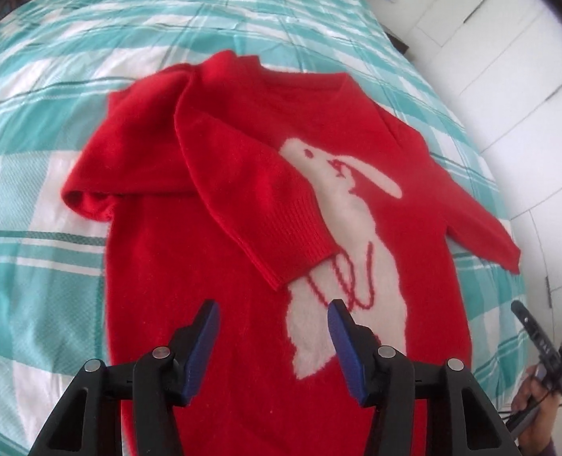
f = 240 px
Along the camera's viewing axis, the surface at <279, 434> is 11.4 centimetres out.
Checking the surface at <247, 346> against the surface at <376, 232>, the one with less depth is the surface at <247, 346>.
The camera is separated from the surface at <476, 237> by 29.7 centimetres.
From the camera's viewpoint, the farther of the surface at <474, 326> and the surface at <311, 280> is the surface at <474, 326>.
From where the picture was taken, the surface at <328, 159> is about 22.2 centimetres away.
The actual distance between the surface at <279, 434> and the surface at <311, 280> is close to 10.9 centimetres.
